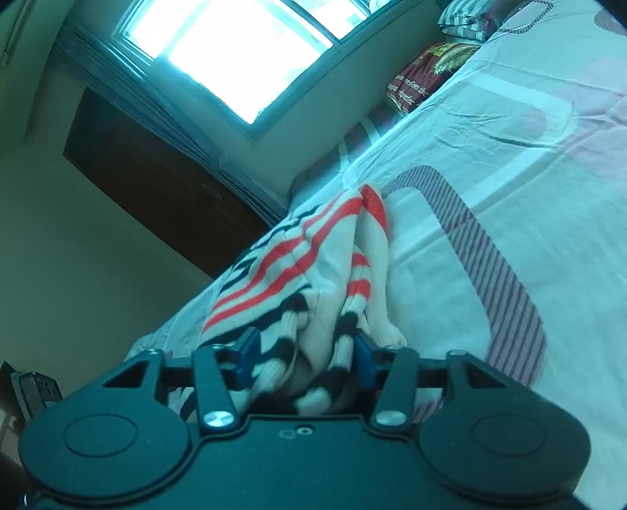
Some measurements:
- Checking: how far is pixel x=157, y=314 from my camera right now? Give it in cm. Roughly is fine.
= 198
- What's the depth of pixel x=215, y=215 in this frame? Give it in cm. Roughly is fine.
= 211
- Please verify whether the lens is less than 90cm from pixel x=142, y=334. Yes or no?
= no
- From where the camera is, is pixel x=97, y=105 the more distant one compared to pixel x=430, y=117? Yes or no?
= yes
